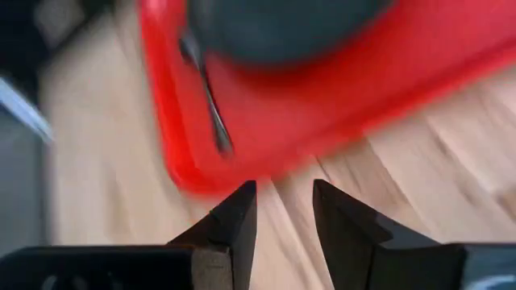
Are my finger tips less than 50 cm off from the spoon seen at (211, 101)?

Yes.

How far is the tray seen at (323, 113) laterally from where the fingertips are?

Something like 4.4 cm to the right.

How far the fingers are from the plate seen at (281, 23)?

Roughly 20.8 cm.

